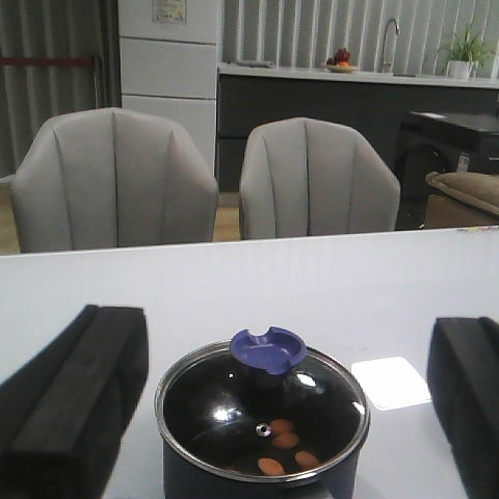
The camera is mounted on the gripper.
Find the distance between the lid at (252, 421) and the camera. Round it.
38 cm.
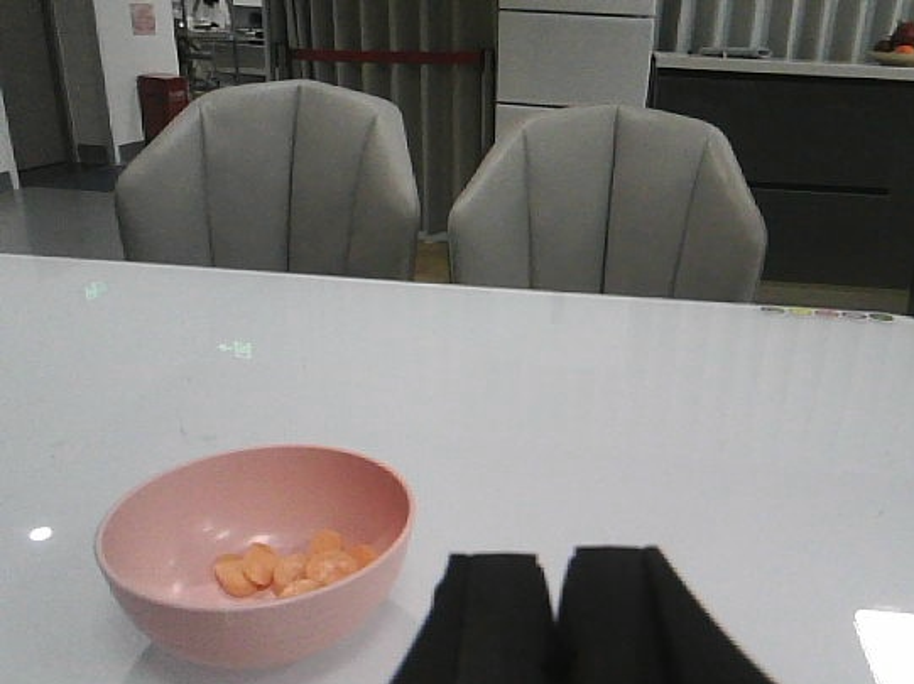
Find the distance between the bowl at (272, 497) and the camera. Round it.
43 cm.
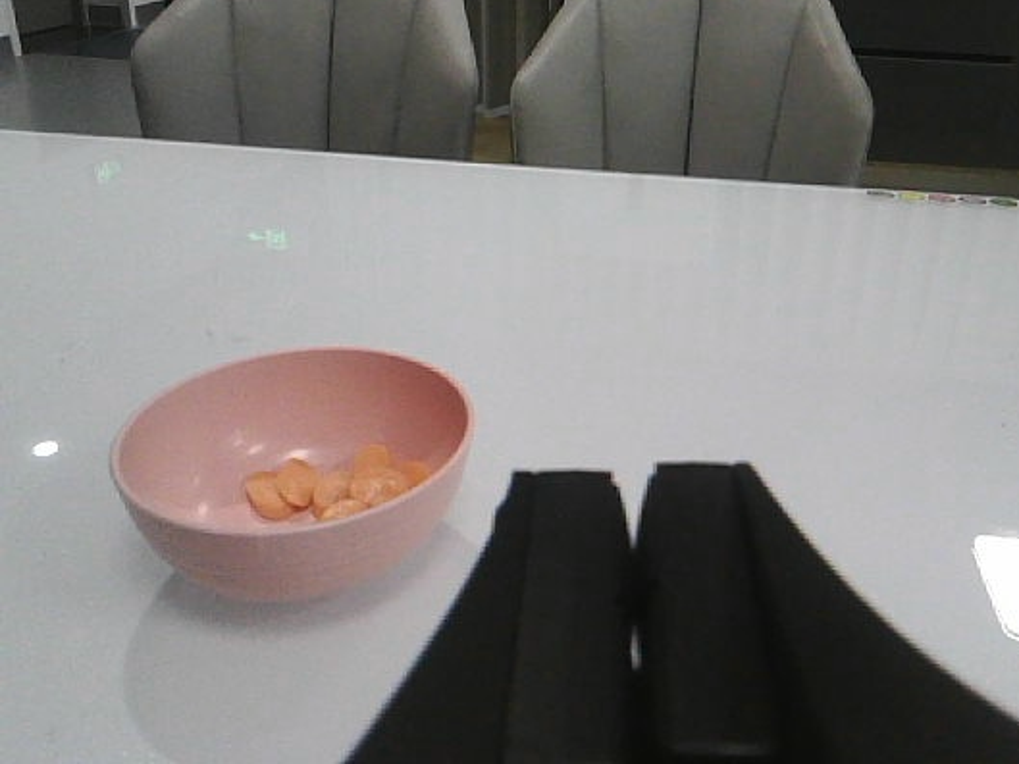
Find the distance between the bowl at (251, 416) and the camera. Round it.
42 cm.
